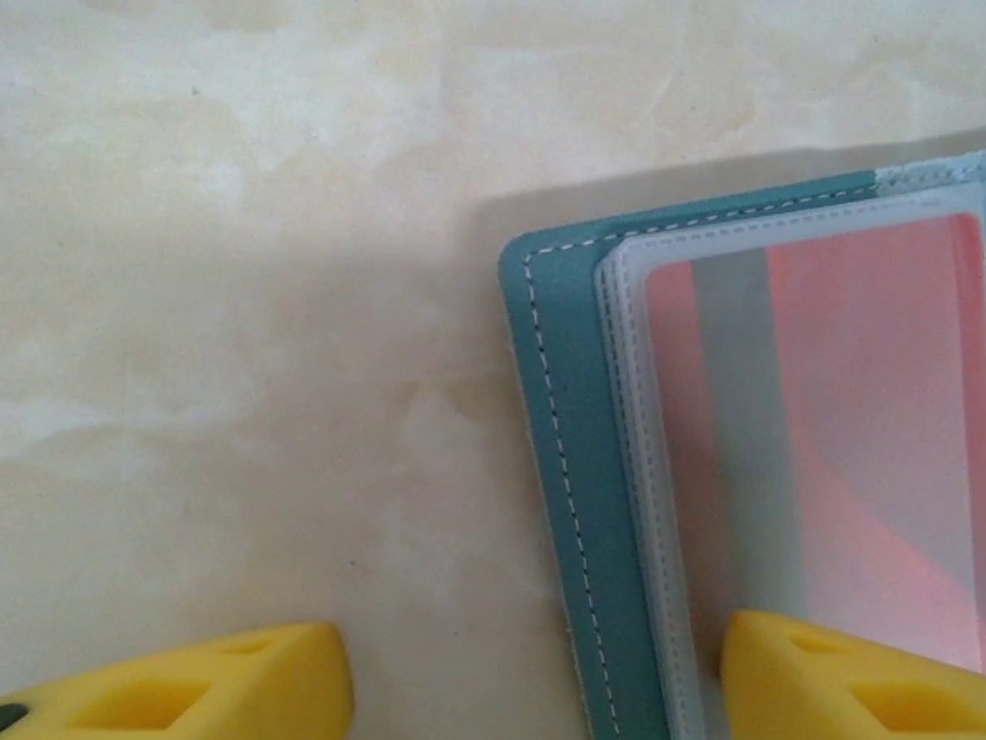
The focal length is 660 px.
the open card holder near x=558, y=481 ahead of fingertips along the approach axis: 0.007 m
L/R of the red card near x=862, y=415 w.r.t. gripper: right
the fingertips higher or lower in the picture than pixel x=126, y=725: higher
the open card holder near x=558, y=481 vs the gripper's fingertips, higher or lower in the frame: higher
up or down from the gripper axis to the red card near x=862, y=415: up
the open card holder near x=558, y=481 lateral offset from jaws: right by 0.004 m
